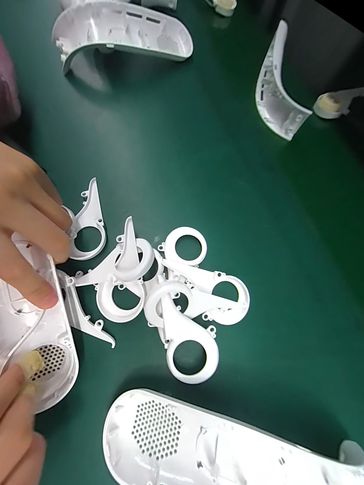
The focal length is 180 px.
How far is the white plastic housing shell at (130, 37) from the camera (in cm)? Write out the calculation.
Edges: (53, 41), (184, 25)
True span ≈ 19.6 cm
Span in pixels = √((184 − 53)² + (41 − 25)²) = 132 px
Distance = focal length × true span / span in pixels = 180 × 19.6 / 132 = 26.7 cm
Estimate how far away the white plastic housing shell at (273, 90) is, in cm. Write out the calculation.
Edges: (281, 20), (290, 140)
True span ≈ 17.9 cm
Span in pixels = √((290 − 281)² + (140 − 20)²) = 120 px
Distance = focal length × true span / span in pixels = 180 × 17.9 / 120 = 26.8 cm
